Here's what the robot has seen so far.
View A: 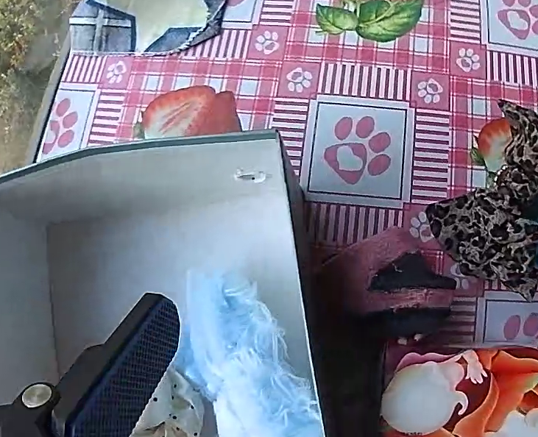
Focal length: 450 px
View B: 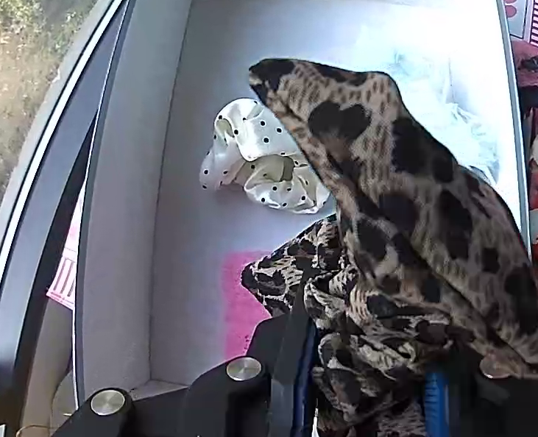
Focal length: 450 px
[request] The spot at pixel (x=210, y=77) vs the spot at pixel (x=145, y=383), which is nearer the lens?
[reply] the spot at pixel (x=145, y=383)
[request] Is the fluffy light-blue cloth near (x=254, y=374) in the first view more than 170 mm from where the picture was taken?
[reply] yes
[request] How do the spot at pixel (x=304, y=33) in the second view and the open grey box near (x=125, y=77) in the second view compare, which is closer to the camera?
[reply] the open grey box near (x=125, y=77) in the second view
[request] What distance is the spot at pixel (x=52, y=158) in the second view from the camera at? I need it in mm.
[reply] 716 mm
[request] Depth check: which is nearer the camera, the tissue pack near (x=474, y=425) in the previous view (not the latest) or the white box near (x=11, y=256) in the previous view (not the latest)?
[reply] the tissue pack
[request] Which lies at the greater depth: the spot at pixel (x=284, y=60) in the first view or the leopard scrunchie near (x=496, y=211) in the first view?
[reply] the spot at pixel (x=284, y=60) in the first view
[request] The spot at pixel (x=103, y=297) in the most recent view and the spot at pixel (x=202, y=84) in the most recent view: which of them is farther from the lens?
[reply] the spot at pixel (x=202, y=84) in the most recent view
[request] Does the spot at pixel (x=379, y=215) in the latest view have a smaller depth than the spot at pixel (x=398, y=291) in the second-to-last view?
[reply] yes
